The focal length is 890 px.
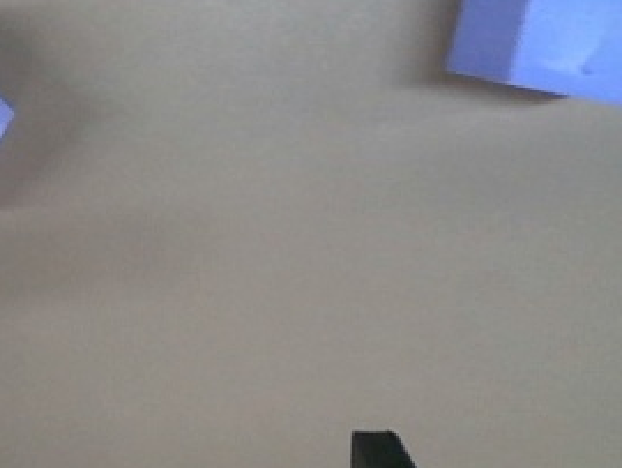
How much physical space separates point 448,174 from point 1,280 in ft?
0.652

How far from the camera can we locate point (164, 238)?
38.3 cm

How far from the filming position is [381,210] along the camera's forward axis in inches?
15.79

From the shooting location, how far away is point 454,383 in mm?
431

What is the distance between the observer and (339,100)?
1.258ft

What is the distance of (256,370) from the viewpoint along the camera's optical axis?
1.341ft

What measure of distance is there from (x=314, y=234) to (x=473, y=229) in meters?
0.071

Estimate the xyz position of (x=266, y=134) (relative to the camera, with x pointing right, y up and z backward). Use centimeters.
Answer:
(-1.9, 4.2, -38.0)

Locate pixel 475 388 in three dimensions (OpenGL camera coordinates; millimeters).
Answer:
(72, -68, -434)

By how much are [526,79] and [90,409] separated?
0.749 feet

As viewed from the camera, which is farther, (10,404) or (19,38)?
(10,404)

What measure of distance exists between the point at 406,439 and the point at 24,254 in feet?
0.634

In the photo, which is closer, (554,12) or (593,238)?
(554,12)

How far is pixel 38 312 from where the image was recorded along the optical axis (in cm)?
37.9

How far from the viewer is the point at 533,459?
17.74 inches

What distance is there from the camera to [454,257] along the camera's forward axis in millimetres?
415

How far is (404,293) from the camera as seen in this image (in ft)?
1.358

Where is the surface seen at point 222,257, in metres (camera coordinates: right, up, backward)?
(-0.039, -0.010, -0.391)

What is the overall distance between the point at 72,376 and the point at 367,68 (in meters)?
0.185

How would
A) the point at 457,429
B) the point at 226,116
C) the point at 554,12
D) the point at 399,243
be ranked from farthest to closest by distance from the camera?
the point at 457,429, the point at 399,243, the point at 226,116, the point at 554,12

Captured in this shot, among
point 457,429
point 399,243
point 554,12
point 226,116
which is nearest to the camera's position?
point 554,12

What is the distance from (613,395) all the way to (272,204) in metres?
0.185

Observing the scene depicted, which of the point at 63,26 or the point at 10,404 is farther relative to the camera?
the point at 10,404
